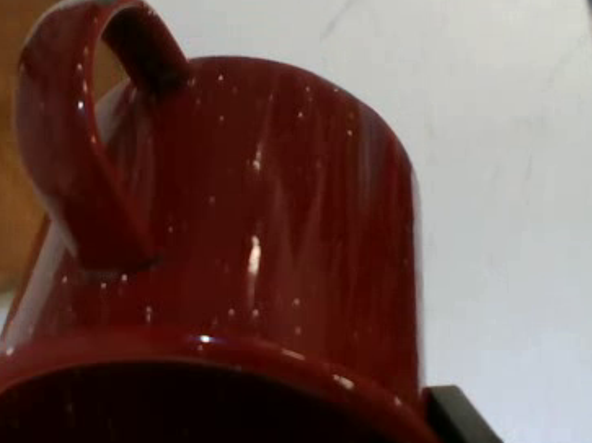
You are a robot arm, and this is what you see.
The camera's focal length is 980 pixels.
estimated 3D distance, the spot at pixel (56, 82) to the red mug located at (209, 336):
39 millimetres
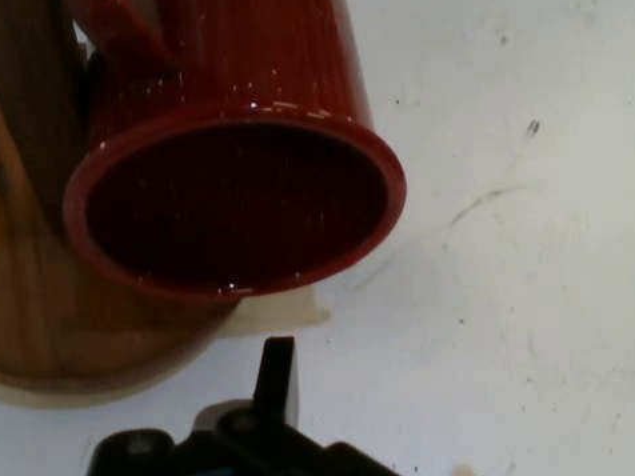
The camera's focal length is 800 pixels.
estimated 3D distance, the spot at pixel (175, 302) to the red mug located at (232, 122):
119 millimetres
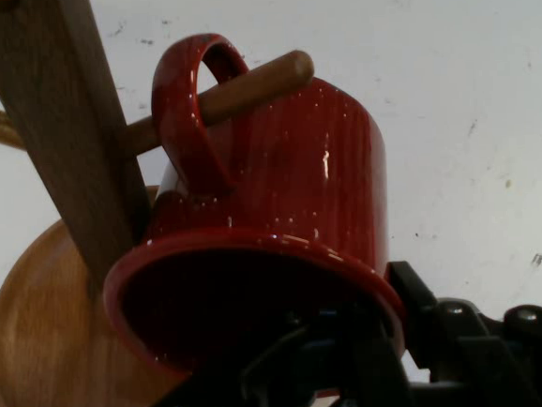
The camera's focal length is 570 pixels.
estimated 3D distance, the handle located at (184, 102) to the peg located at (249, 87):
19 millimetres
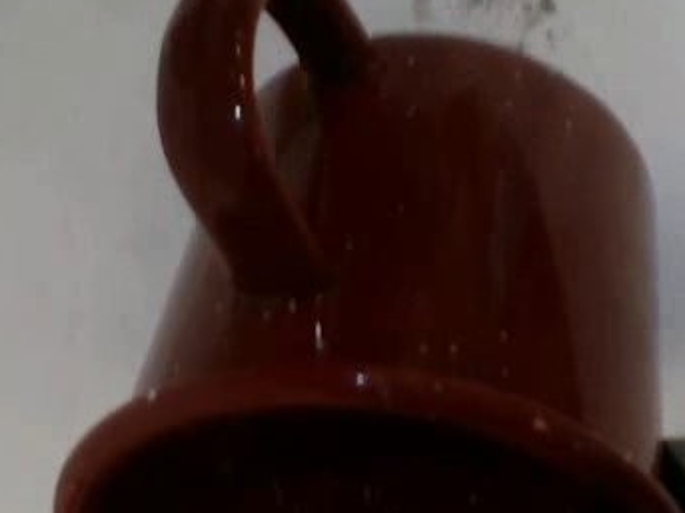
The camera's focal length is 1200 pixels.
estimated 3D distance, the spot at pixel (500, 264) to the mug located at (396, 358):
24 millimetres
